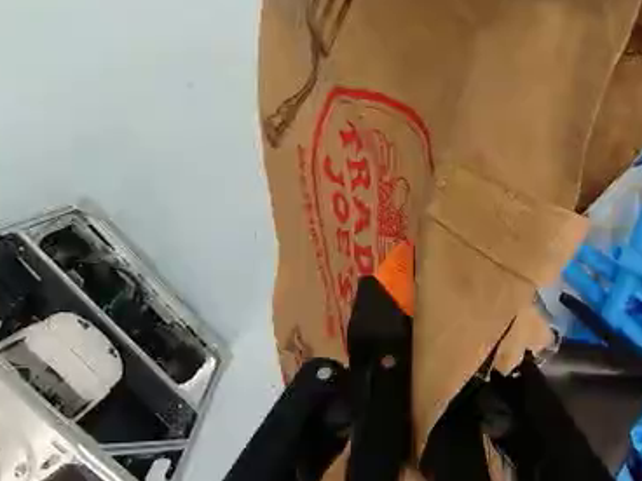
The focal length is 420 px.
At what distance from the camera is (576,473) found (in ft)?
0.298

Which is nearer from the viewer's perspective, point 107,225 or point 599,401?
point 599,401

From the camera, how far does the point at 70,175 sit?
3.990 feet

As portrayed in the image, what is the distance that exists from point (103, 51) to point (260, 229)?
1.909ft

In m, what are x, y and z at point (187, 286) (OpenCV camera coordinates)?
(-0.354, 0.121, 1.296)

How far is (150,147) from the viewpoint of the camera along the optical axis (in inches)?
47.09

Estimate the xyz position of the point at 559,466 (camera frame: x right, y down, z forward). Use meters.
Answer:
(0.055, 0.053, 0.093)

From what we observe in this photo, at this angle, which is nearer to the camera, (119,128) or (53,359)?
(53,359)

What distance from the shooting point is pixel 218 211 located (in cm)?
124.1

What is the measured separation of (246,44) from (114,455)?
0.924 metres

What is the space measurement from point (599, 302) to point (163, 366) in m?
1.237

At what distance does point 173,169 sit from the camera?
3.974 ft

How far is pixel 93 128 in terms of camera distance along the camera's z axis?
118.5 cm

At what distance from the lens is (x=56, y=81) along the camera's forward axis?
3.801 ft

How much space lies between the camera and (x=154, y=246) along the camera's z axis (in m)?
1.265

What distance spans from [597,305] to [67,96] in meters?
1.580

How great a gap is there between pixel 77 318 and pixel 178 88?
59.4 cm

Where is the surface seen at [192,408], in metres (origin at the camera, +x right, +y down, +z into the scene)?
(-0.257, 0.350, 1.017)

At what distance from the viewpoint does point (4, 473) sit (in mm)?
753

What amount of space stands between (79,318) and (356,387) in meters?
0.892

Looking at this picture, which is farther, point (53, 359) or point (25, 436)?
point (53, 359)

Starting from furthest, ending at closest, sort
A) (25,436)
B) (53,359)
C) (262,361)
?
1. (262,361)
2. (53,359)
3. (25,436)

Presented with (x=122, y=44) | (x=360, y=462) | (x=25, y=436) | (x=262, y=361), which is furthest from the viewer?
(x=262, y=361)
